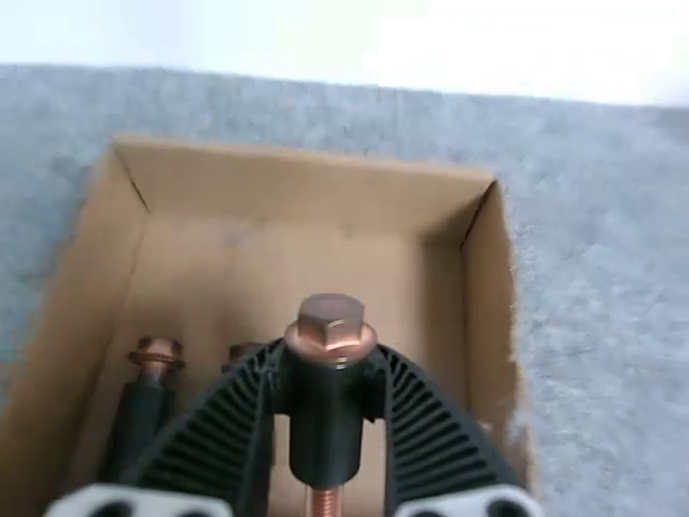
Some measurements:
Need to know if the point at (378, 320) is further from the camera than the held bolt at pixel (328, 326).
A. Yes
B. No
A
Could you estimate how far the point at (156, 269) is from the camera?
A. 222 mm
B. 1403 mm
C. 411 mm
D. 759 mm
A
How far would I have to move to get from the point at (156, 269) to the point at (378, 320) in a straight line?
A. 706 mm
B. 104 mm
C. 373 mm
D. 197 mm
B
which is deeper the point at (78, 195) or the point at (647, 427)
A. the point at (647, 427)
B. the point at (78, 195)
B
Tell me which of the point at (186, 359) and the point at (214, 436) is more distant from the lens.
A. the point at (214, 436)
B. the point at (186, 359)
B
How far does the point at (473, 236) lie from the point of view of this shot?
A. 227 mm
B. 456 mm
A
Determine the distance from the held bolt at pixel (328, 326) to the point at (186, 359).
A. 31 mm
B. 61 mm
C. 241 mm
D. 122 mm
D
